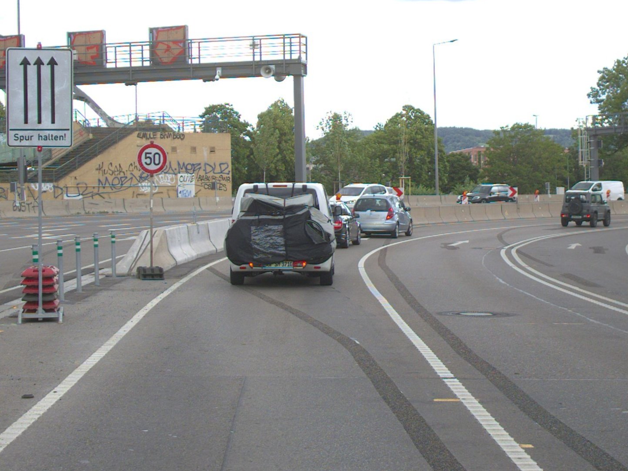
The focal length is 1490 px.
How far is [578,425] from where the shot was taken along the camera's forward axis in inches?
426

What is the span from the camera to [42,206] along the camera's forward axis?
6954 cm

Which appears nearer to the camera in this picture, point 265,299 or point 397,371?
point 397,371

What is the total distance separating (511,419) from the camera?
11.1 metres

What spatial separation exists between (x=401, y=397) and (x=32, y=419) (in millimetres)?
3123

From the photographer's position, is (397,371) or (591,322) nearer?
(397,371)

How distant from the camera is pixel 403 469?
29.1ft

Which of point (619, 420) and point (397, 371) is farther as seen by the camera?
point (397, 371)

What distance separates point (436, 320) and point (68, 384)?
788 cm

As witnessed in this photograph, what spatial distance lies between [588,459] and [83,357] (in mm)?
7356

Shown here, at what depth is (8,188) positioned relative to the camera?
7901 centimetres

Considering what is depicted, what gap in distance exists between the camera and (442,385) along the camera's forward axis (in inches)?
517

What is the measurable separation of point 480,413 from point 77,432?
3075 millimetres

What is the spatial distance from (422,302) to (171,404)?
492 inches

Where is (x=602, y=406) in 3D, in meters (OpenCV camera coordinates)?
(2.31, 1.36, 11.98)

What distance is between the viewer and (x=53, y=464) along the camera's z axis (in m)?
8.93

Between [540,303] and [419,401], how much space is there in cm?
1257

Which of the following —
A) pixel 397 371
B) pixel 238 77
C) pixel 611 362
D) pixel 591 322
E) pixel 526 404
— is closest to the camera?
pixel 526 404

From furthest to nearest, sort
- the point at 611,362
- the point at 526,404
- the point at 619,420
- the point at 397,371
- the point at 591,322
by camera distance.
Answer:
the point at 591,322
the point at 611,362
the point at 397,371
the point at 526,404
the point at 619,420

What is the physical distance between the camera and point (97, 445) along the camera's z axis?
382 inches

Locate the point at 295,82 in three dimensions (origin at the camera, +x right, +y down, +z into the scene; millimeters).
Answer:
(-718, -5919, 58081)

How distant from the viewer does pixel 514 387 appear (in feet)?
42.6

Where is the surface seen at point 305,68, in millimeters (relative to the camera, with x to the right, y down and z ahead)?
(-338, -6300, 56488)
